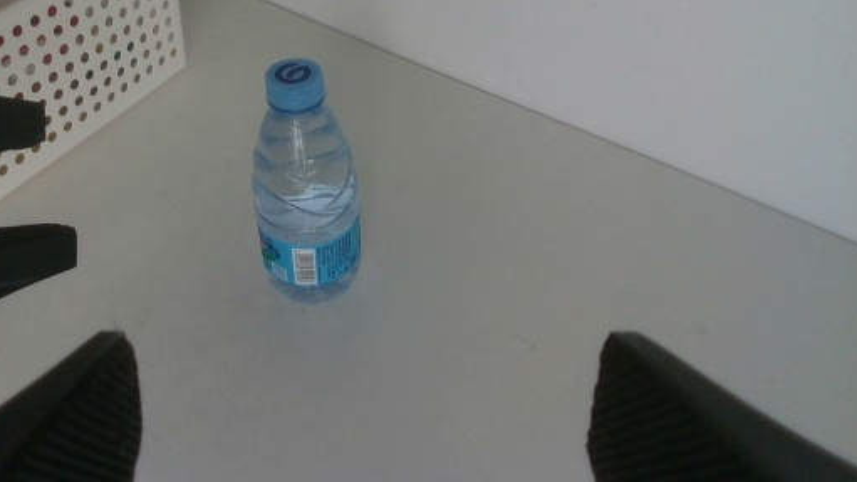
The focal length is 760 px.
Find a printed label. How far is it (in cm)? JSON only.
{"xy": [312, 264], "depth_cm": 45.9}
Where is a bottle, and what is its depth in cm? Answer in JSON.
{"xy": [304, 182], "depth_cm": 42.7}
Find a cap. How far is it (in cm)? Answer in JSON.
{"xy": [292, 76], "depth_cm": 40.4}
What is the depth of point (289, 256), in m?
0.456
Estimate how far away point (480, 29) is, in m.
0.608
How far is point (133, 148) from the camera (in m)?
0.624
